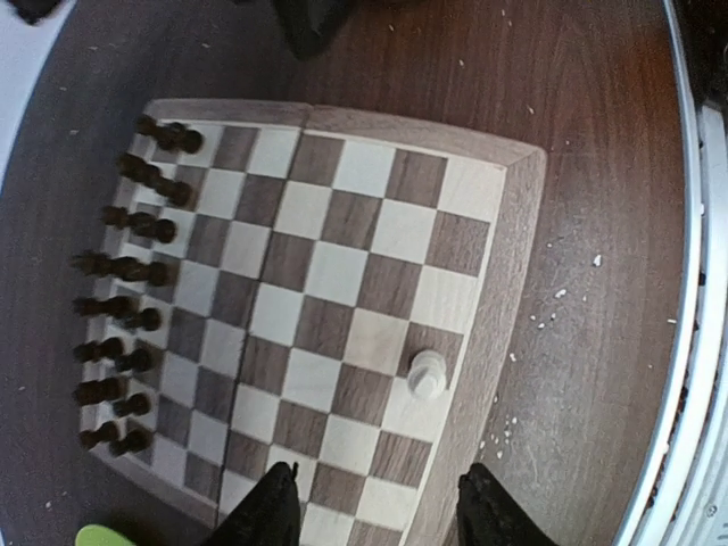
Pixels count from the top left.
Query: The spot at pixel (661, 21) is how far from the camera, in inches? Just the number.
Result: 8.0
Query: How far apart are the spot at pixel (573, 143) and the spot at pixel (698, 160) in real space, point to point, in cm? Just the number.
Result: 10.4
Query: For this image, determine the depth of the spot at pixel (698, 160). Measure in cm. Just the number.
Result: 19.5
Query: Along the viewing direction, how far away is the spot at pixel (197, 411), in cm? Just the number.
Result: 21.8
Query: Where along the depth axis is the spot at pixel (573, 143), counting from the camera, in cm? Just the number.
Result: 21.4
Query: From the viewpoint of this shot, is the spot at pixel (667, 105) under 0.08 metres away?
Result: Nope
